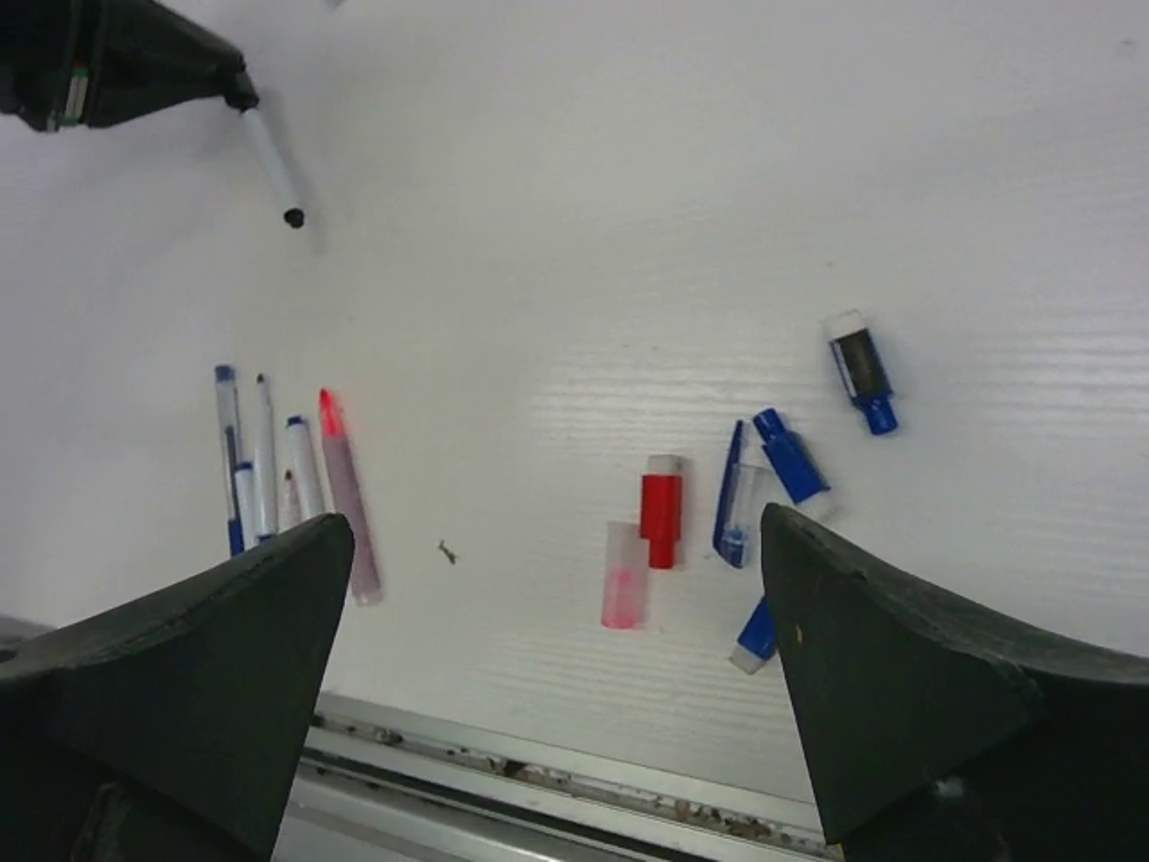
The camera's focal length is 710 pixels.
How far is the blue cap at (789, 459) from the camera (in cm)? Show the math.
Actual size ≈ 3.2 cm
Edges: (761, 411), (812, 497)
Apparent size = √((812 − 761)² + (497 − 411)²) = 100 px
Depth = focal length × actual size / apparent size = 710 × 3.2 / 100 = 22.7 cm
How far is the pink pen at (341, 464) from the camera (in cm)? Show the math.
Actual size ≈ 10.5 cm
Edges: (326, 389), (369, 604)
Apparent size = √((369 − 326)² + (604 − 389)²) = 219 px
Depth = focal length × actual size / apparent size = 710 × 10.5 / 219 = 34.0 cm
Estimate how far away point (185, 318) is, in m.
0.402
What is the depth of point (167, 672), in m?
0.083
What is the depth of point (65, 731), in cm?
6.7
